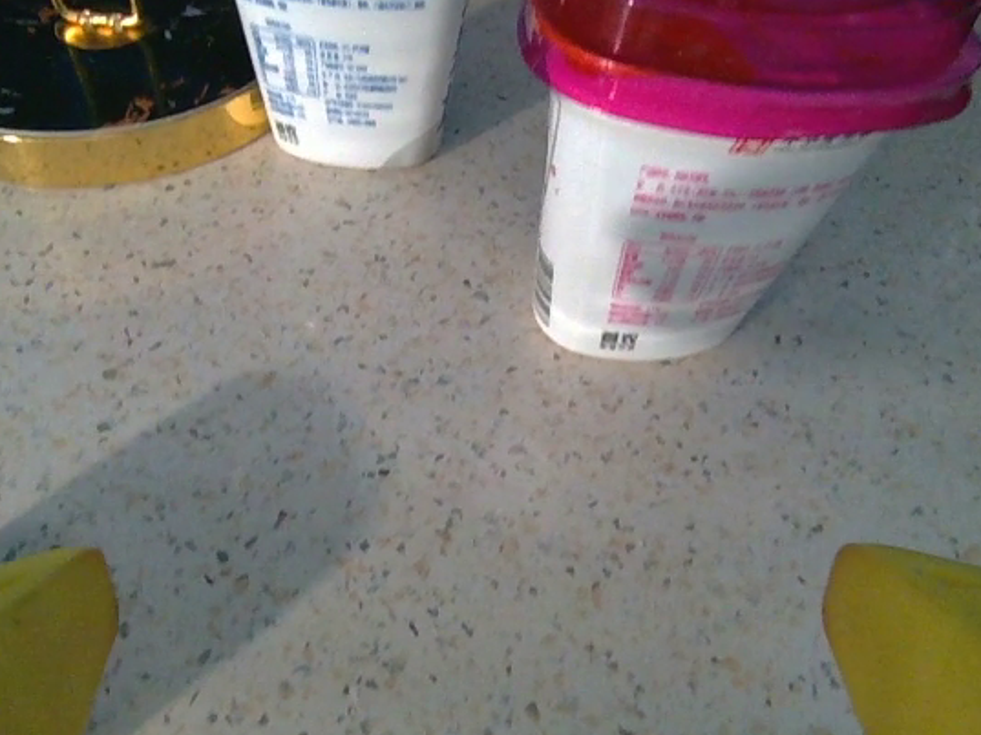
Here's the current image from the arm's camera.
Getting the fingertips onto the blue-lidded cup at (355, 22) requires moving 0.033 m left, 0.057 m up and 0.164 m forward.
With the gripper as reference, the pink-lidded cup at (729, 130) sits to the right.
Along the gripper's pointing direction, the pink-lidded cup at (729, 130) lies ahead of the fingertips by 0.069 m.
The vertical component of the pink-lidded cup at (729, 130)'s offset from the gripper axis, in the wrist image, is 0.045 m up.
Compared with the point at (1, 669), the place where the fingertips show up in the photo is higher.
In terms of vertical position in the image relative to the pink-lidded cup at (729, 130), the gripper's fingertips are further down.
